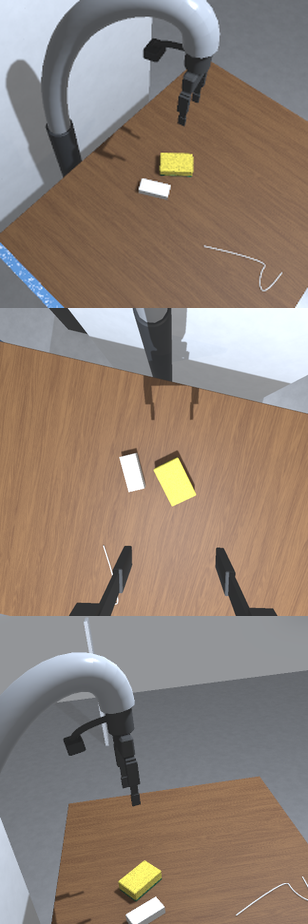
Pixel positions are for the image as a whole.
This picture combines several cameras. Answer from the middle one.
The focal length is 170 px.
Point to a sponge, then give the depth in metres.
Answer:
[174,481], 0.420 metres

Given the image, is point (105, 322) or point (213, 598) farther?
point (105, 322)

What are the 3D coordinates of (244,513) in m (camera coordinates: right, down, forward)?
(0.244, 0.139, 0.442)

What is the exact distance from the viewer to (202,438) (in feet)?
1.43

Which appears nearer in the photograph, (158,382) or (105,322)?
(158,382)

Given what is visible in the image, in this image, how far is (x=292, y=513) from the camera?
428 millimetres

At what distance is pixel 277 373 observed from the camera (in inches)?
29.10

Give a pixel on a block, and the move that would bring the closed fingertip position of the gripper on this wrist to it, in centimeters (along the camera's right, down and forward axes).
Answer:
[132, 472], offset (-7.0, -6.0, 28.1)

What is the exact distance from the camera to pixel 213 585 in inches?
18.59

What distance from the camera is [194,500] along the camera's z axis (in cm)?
45.4

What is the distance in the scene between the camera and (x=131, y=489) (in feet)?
1.46

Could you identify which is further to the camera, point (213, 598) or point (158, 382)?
point (213, 598)

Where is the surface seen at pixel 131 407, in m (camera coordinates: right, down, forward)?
(-0.055, -0.137, 0.447)

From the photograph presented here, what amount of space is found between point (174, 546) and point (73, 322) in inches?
60.21

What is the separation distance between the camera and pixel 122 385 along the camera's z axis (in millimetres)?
444

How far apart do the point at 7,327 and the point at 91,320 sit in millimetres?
1144

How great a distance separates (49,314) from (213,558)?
73.88 inches

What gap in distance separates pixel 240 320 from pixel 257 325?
0.189 feet

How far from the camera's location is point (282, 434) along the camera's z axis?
0.41 meters
